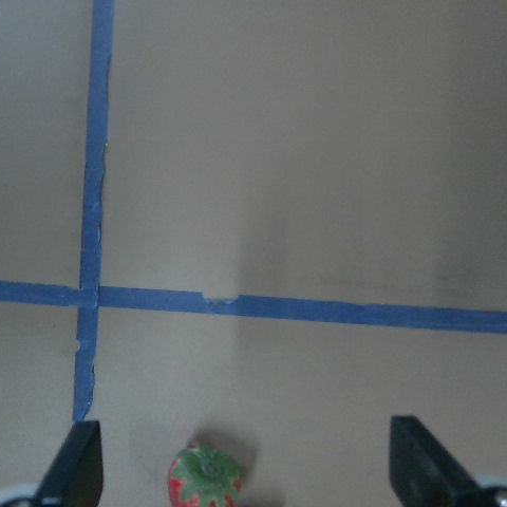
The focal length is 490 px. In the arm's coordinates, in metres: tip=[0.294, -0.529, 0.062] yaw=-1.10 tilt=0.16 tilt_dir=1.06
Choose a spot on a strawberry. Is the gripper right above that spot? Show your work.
Strawberry: at (205, 480)
Spot straight below the gripper: (246, 384)
Offset right in the image ≈ -0.017 m
Offset up in the image ≈ -0.035 m
Image right, in the arm's axes = (cos(yaw), sin(yaw)) = (cos(-1.10), sin(-1.10)) = (0.454, -0.891)
Image up, in the arm's axes = (-sin(yaw), cos(yaw)) = (0.891, 0.454)
Move = offset right × image right + offset up × image up = -0.017 × (0.454, -0.891) + (-0.035) × (0.891, 0.454) = (-0.039, -0.001) m
New position = tip + move = (0.294, -0.529) + (-0.039, -0.001) = (0.255, -0.530) m
Distance to move = √((-0.039)² + (-0.001)²) = 0.039 m
Lined up (within 0.02 m)? 0.039 ≥ 0.02, so no
